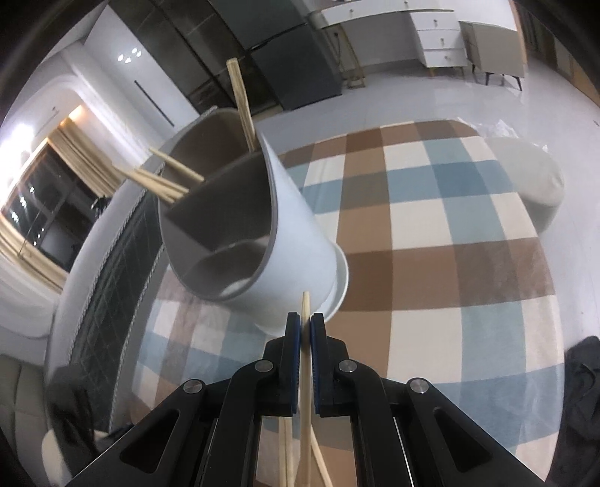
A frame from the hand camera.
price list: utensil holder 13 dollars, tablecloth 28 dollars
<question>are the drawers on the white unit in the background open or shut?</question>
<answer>the drawers look shut.</answer>
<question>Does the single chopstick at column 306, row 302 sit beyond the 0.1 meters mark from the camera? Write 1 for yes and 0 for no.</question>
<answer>1</answer>
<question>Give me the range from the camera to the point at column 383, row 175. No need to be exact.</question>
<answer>About 0.28 meters.</answer>
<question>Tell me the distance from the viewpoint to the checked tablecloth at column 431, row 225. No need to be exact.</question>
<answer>About 0.21 meters.</answer>
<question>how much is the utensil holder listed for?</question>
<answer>it's listed at 13 dollars.</answer>
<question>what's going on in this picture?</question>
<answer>a black gripper is over a table with a checked cloth, with wooden sticks between its jaws and a pale holder containing more sticks in front of it.</answer>
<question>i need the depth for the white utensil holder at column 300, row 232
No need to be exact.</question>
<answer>About 0.15 meters.</answer>
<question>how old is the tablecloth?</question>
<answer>can't tell from the photo</answer>
